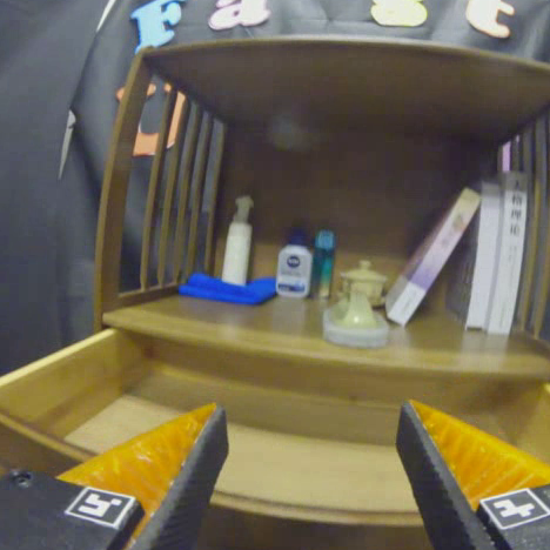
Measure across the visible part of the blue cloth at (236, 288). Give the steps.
Real span ≈ 15.7 cm
Opposite edges: (181, 286), (275, 291)
Span in the image = √((275 − 181)² + (291 − 286)²) = 94 px
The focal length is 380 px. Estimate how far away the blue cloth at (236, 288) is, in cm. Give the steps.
Distance from the camera = focal length × real span ÷ span in the image = 380 × 15.7 ÷ 94 = 63.5 cm
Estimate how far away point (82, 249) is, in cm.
107.4
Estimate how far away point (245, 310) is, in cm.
53.8
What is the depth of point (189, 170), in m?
0.581
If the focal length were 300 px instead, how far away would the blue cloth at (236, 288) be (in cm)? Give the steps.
Distance from the camera = focal length × real span ÷ span in the image = 300 × 15.7 ÷ 94 = 50.1 cm
